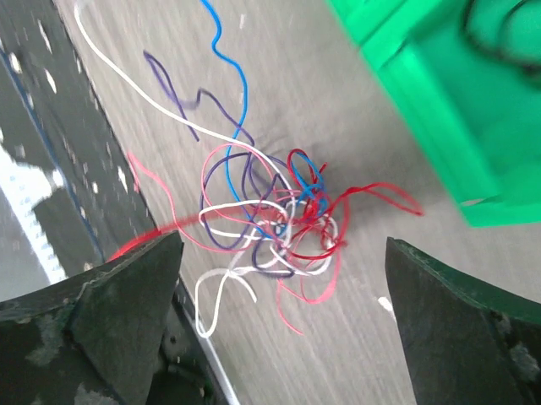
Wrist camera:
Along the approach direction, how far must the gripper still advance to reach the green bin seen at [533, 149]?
0.082 m from the fingertips.
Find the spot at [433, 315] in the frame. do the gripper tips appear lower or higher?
In the frame, the gripper tips appear higher than the spot at [433, 315].
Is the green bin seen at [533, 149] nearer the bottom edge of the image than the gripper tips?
No.
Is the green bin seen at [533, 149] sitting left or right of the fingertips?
The green bin seen at [533, 149]? right.
